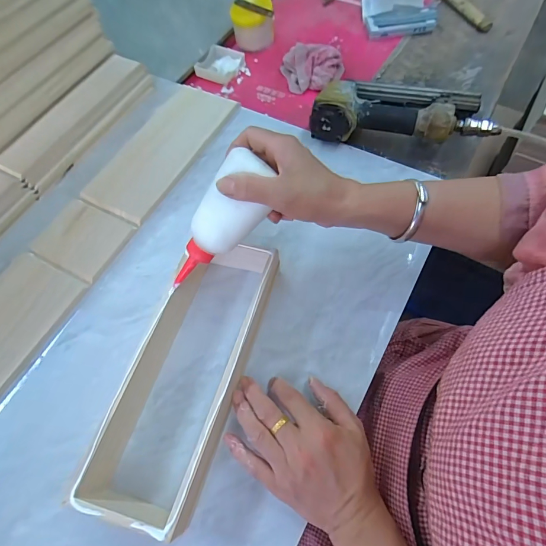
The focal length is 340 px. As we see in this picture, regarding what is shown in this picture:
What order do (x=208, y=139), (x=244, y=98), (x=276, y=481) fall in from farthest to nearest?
(x=244, y=98), (x=208, y=139), (x=276, y=481)

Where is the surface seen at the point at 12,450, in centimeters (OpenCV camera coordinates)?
(-27.6, 18.8, 35.8)

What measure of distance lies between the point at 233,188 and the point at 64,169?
37.7 cm

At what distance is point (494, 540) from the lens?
0.157 metres

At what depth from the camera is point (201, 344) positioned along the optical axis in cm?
39.7

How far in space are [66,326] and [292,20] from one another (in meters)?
0.743

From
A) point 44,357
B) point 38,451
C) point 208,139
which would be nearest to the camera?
point 38,451

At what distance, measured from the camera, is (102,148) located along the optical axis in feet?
1.789

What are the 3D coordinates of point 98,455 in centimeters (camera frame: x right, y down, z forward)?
(-17.7, 18.6, 34.4)

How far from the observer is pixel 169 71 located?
681 millimetres

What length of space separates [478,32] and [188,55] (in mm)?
549

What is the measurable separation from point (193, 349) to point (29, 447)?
0.194m

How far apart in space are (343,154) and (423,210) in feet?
0.741

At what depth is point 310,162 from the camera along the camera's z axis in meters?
0.308

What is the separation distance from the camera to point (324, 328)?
15.54 inches

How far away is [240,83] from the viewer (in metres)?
0.641

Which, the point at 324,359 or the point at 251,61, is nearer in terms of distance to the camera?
the point at 324,359

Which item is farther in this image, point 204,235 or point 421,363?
point 421,363

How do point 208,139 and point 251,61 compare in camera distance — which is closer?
point 208,139

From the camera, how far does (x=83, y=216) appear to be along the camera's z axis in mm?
484

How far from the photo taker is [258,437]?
299 millimetres

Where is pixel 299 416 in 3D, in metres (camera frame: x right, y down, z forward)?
(0.024, 0.131, 0.310)

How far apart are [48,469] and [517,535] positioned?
405 millimetres
